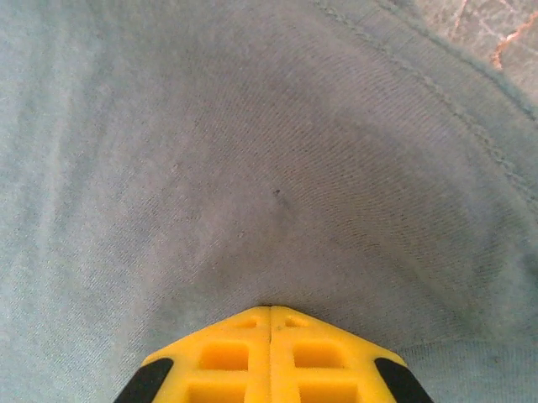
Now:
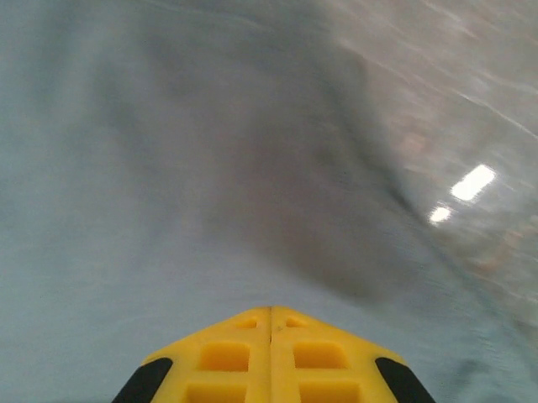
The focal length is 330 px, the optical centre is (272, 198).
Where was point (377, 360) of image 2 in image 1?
on the gripper
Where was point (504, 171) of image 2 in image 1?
out of view
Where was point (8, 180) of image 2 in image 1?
[160, 244]
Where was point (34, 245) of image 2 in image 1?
[163, 328]
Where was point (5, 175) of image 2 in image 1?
[158, 237]
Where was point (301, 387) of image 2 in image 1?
on the gripper
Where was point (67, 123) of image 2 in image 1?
[275, 196]
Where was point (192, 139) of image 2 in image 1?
[449, 260]
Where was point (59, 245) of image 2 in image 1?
hidden
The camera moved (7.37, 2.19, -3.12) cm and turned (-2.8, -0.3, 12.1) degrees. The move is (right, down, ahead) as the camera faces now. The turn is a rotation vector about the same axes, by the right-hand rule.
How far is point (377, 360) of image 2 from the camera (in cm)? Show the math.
In image 1: it moves with the camera, so can't triangulate
Estimated depth ≈ 6.3 cm
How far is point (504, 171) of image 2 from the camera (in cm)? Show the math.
In image 1: out of view, so can't triangulate
Estimated depth ≈ 10.3 cm
